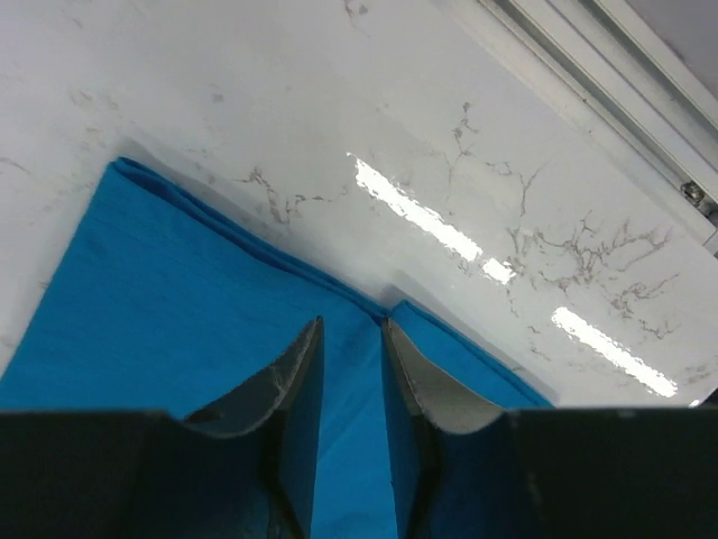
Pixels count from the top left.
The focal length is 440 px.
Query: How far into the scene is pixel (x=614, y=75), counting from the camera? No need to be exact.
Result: Around 17 cm.
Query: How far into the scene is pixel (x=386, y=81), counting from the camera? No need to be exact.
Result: Around 16 cm.
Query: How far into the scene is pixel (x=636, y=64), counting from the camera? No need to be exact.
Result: Around 17 cm.
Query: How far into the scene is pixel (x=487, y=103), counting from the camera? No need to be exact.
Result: Around 17 cm.
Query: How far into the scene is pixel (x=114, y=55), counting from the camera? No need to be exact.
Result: Around 15 cm.
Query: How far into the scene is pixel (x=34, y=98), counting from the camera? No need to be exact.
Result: Around 15 cm.
